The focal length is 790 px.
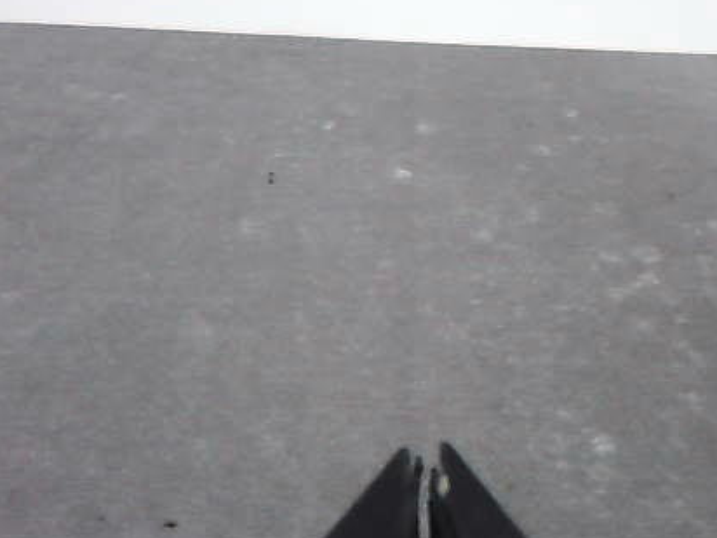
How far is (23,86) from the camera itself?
1.929 ft

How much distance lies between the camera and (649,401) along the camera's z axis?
1.008ft

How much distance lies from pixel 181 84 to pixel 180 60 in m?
0.059

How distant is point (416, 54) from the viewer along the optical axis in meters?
0.686

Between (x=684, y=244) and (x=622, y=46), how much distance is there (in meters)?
0.364

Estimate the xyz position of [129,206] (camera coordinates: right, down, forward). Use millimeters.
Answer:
(-122, -34, 438)

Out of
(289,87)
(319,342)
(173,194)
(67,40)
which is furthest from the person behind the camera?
(67,40)

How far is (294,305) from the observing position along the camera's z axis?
361mm

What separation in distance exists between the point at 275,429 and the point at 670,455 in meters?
0.145

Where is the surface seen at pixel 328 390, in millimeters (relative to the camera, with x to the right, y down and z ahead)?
(-12, 48, 312)

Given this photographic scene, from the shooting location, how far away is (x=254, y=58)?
2.169 ft

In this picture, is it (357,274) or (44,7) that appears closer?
(357,274)

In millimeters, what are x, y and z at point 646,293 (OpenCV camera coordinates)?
(139, 12, 373)

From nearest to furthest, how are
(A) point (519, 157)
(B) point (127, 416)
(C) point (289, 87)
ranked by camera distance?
(B) point (127, 416) → (A) point (519, 157) → (C) point (289, 87)

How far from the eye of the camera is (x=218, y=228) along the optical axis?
0.419m

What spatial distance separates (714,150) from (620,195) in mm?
109

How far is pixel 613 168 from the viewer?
496 mm

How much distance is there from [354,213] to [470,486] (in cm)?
33.5

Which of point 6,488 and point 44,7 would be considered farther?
point 44,7

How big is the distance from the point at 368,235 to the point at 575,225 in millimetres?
116

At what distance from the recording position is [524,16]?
0.705 m

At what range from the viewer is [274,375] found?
319mm
